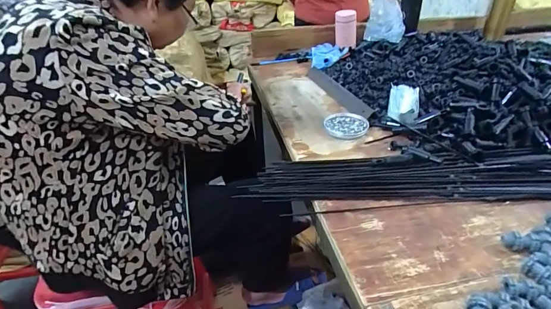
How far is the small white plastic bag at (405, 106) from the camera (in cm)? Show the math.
Endpoints: (403, 84), (403, 123)
Actual size ~ 8.5 cm
Apparent size = 123 - 84 = 39 px
Focal length ~ 340 px
Depth = focal length * actual size / apparent size = 340 * 8.5 / 39 = 74.1 cm
